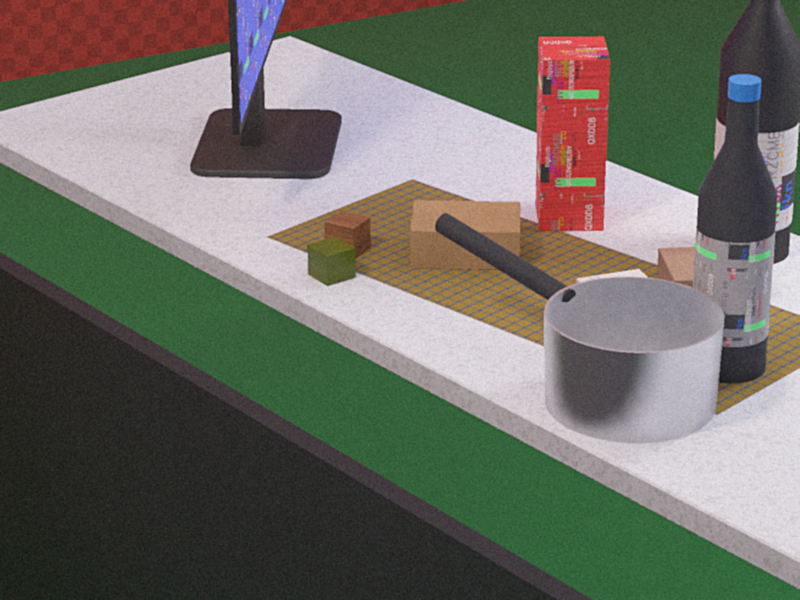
For this image, is the monitor at (x=265, y=129) less than 6.4 m away from the camera?
A) No
B) Yes
B) Yes
Compute the depth of the cube at (x=331, y=261) in camera coordinates.
A) 1.69 m
B) 2.44 m
B) 2.44 m
Estimate the camera's range to the bottle at (x=738, y=236).
A) 2.17 m
B) 8.53 m
C) 3.42 m
D) 5.40 m
A) 2.17 m
I need to know which is nearer the camera, the spot at pixel (x=357, y=51) or the spot at pixel (x=505, y=240).
A) the spot at pixel (x=505, y=240)
B) the spot at pixel (x=357, y=51)
A) the spot at pixel (x=505, y=240)
Would you say the pot at (x=624, y=322) lies more than 1 m from where the camera is?
A) No
B) Yes
B) Yes
